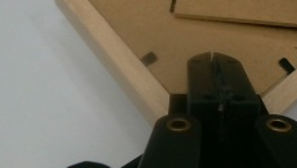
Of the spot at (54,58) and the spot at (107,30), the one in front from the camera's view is the spot at (107,30).
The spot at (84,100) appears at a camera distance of 14 centimeters.
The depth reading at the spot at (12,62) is 16 centimeters.
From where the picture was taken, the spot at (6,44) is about 16 centimeters away.
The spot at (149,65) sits 11 centimeters from the camera.
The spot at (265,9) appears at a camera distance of 12 centimeters.
